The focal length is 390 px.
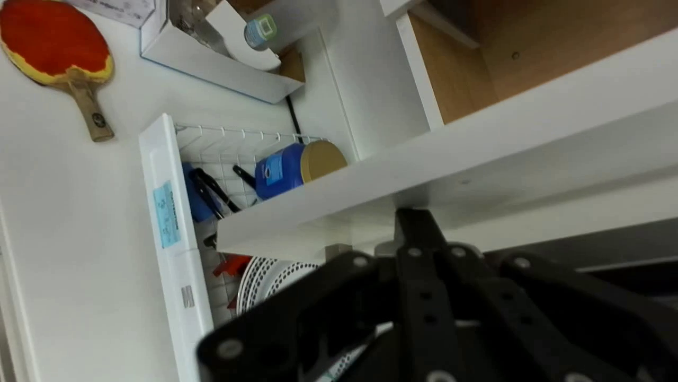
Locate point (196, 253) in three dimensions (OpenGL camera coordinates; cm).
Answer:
(-21.6, -9.1, -57.5)

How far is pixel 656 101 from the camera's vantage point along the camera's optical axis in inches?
4.05

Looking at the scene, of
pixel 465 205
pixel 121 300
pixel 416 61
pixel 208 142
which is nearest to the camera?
pixel 465 205

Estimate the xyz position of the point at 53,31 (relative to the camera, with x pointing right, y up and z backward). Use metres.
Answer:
(-0.464, 0.258, -0.624)

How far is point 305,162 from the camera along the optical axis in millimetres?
772

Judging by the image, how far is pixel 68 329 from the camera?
21.10 inches

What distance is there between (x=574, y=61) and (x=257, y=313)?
27.77 inches

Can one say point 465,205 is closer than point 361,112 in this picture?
Yes

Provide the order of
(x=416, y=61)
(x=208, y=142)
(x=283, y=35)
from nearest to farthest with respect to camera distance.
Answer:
(x=416, y=61) < (x=208, y=142) < (x=283, y=35)

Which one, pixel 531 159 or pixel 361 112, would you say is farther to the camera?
pixel 361 112

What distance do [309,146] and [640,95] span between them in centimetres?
70.6

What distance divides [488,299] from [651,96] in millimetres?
70

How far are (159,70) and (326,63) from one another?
390 millimetres

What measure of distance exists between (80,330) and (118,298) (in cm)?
6.2

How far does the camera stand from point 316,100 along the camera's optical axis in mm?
996

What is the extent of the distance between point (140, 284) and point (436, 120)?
0.52 m

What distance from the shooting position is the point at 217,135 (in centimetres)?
73.7

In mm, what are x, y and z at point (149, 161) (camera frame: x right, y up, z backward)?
(-322, 51, -651)

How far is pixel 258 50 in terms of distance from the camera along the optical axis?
86.3 centimetres

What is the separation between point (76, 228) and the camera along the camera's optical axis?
578 millimetres

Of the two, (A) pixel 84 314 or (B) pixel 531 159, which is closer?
(B) pixel 531 159

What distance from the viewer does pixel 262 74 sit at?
86.7 centimetres

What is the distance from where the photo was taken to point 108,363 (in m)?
0.56
